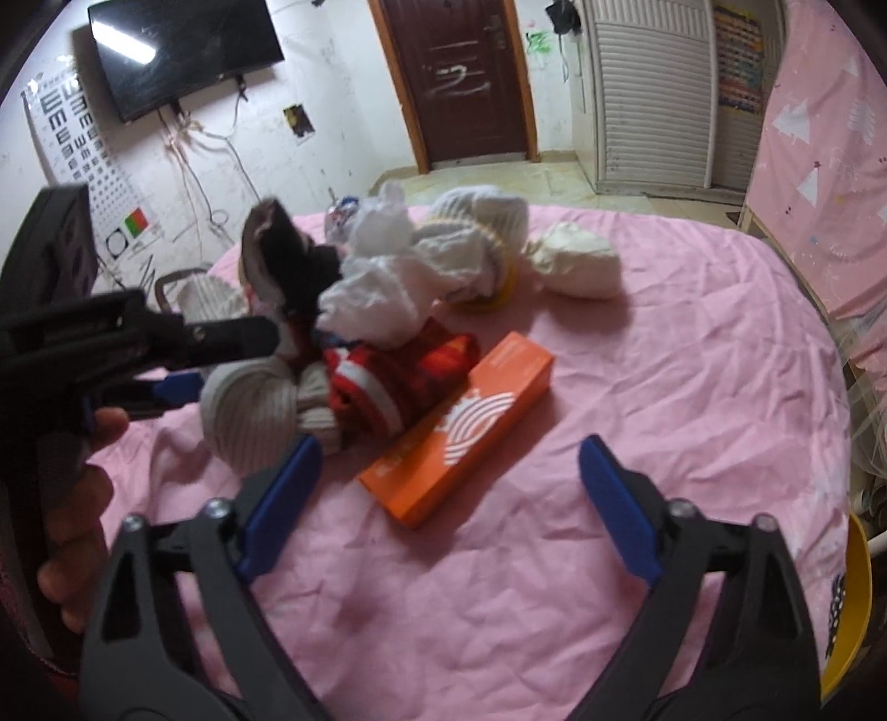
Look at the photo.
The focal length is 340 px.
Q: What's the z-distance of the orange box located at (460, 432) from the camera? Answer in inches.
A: Around 4.8 in.
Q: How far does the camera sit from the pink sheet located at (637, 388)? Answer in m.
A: It's about 0.140 m away.
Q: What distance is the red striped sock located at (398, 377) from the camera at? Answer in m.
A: Somewhere near 0.128 m.
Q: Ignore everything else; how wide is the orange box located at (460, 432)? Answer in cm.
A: About 2.7 cm.
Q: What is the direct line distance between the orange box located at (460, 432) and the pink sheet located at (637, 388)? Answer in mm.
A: It's about 85 mm.
